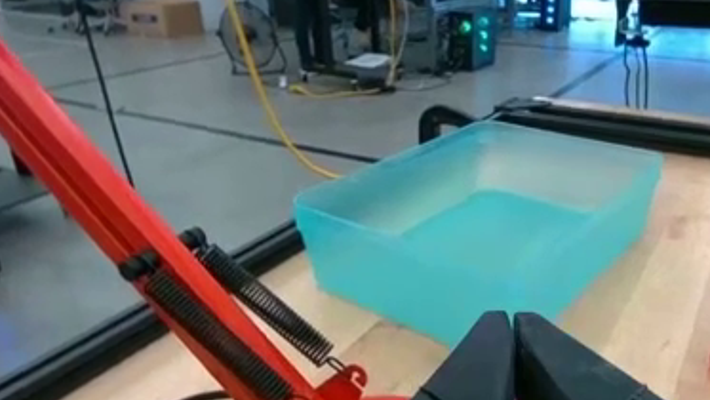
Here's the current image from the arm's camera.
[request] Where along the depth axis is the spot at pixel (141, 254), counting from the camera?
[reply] roughly 21.1 cm
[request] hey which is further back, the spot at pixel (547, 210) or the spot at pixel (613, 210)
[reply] the spot at pixel (547, 210)
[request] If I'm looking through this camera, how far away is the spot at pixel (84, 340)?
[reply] roughly 38.7 cm
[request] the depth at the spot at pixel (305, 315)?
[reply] roughly 42.4 cm
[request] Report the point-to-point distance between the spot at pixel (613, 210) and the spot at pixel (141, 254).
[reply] roughly 32.3 cm
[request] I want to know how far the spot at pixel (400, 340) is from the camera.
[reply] roughly 38.8 cm
